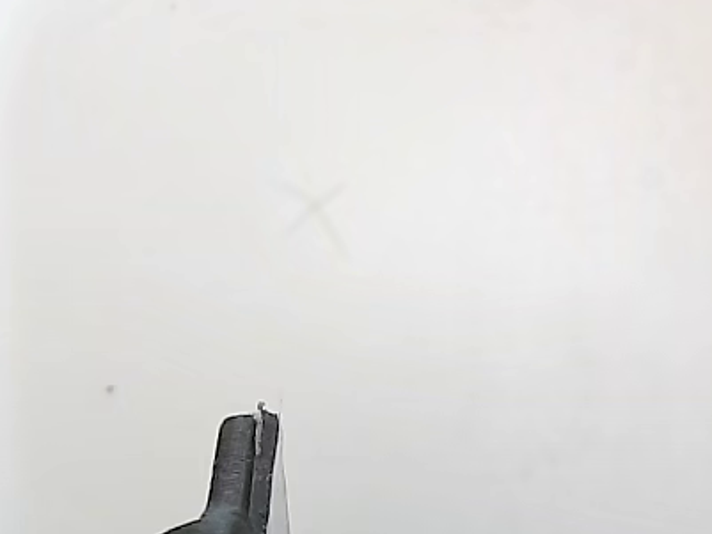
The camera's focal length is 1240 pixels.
1. Estimate the camera's range to pixel <384, 368>.
Pixel <384, 368> sits 230 mm from the camera.
2. What distance is pixel <11, 488> from the camera at?
Relative to the camera, pixel <11, 488> sits at a depth of 219 mm.
3. Could you estimate how far pixel <625, 45> is from the camera?
Along the camera's viewing axis, pixel <625, 45> is 259 mm out.
4. Distance between pixel <625, 45> and pixel <290, 29> please
Taking depth into account, pixel <625, 45> and pixel <290, 29> are 73 mm apart.
5. Range to pixel <116, 181>?
The camera depth at pixel <116, 181> is 243 mm.
